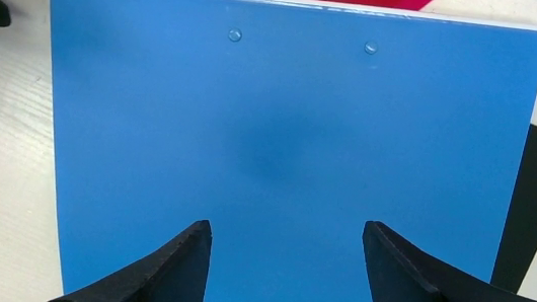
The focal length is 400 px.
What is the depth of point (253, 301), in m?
0.293
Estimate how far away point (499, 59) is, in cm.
25.9
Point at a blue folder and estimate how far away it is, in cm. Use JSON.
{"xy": [297, 147], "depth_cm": 26.7}
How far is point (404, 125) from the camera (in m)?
0.266
